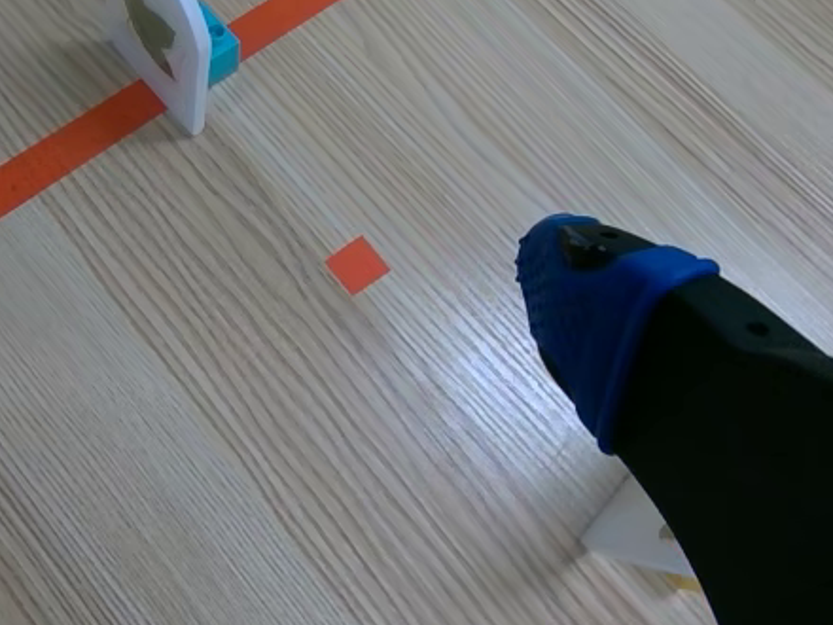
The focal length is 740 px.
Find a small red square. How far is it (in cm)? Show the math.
Pixel: (354, 264)
Edges: (337, 279), (376, 253)
Apparent size = sqrt((376 - 337)^2 + (279 - 253)^2) = 47 px
Actual size: about 2.0 cm
Depth = focal length * actual size / apparent size = 740 * 2.0 / 47 = 31.5 cm
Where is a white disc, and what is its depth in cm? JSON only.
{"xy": [154, 16], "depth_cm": 27.6}
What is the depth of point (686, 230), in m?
0.33
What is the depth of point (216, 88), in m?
0.33
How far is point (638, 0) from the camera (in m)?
0.37
